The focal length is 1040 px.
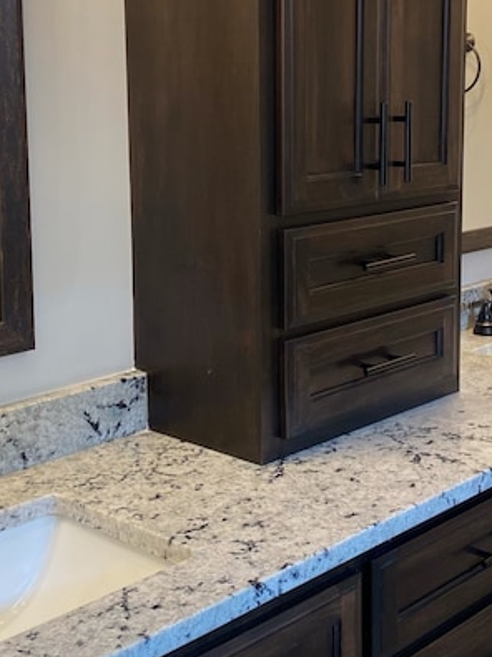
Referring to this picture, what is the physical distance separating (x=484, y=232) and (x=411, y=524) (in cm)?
124

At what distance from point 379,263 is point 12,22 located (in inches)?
27.6

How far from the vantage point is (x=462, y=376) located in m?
2.10

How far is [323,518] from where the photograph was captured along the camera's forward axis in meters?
1.42

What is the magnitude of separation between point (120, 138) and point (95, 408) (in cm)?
45

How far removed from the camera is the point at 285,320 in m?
1.59

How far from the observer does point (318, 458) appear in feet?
5.39

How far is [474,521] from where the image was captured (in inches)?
63.9

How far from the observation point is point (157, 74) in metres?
1.65

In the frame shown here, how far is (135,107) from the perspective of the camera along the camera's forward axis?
1.70m

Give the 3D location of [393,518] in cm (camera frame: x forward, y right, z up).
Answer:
(143, 20, -25)

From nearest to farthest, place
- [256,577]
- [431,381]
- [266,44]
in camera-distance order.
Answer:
1. [256,577]
2. [266,44]
3. [431,381]

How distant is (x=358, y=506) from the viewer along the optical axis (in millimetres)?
1460

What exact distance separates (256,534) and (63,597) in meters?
0.30

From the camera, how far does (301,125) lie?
1541 millimetres

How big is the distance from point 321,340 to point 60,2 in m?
0.67

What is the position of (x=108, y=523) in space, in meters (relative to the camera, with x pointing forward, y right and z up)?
(1.44, -0.19, -0.26)

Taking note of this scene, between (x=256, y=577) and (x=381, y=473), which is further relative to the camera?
(x=381, y=473)

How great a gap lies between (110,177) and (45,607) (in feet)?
2.24

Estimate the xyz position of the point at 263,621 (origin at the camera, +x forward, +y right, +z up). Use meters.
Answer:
(1.30, 0.02, -0.36)

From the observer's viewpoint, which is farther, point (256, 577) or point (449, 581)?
point (449, 581)

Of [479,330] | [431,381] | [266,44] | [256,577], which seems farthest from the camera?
[479,330]

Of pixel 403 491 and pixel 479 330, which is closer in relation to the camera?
pixel 403 491
